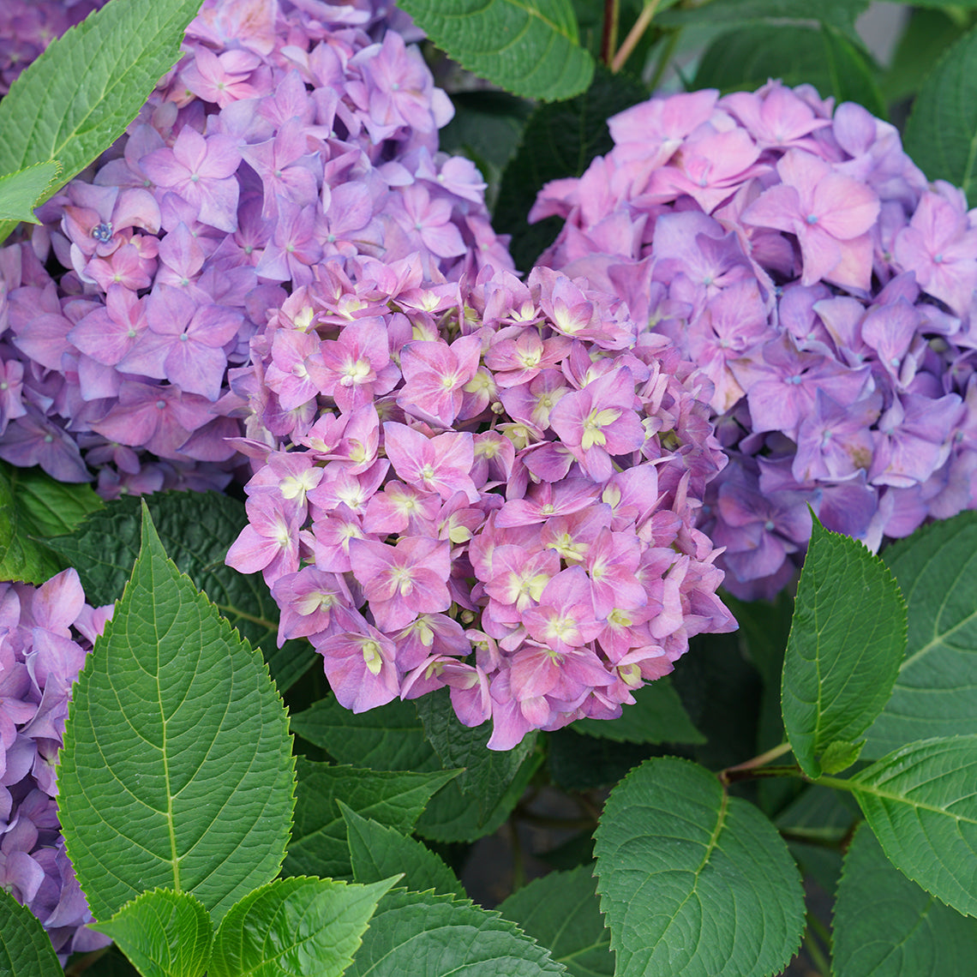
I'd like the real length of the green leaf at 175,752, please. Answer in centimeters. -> about 10.8 centimetres
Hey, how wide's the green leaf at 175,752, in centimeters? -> about 6.5 centimetres
